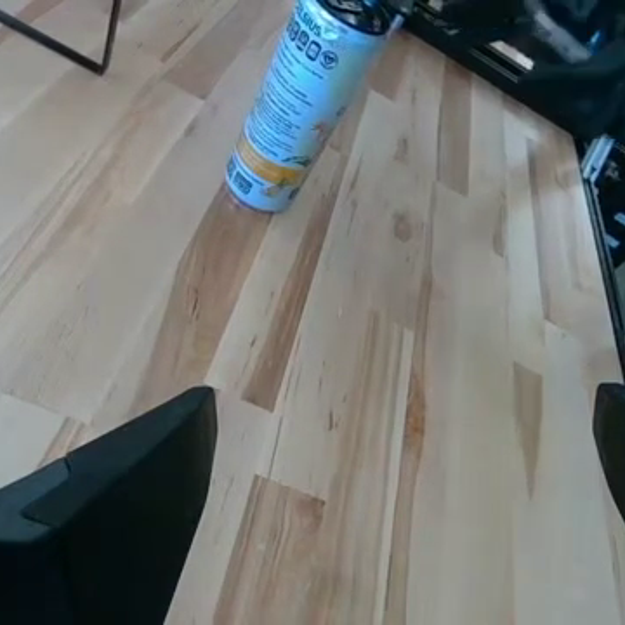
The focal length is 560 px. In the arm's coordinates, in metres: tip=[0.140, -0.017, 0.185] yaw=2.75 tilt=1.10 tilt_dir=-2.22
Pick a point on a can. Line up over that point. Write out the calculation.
Can: at (337, 28)
Going straight down, the gripper lands at: (170, 621)
Error right in the image ≈ 0.001 m
Error up in the image ≈ 0.271 m
Image right, in the arm's axes = (cos(yaw), sin(yaw)) = (cos(2.75), sin(2.75)) = (-0.924, 0.382)
Image up, in the arm's axes = (-sin(yaw), cos(yaw)) = (-0.382, -0.924)
Move = error right · image right + error up · image up = 0.001 · (-0.924, 0.382) + 0.271 · (-0.382, -0.924) = (-0.104, -0.250) m
Goal = tip + move = (0.140, -0.017) + (-0.104, -0.250) = (0.036, -0.267) m
Distance to move = √((-0.104)² + (-0.250)²) = 0.271 m
Lined up before moving (within 0.02 m)? 0.271 ≥ 0.02, so no
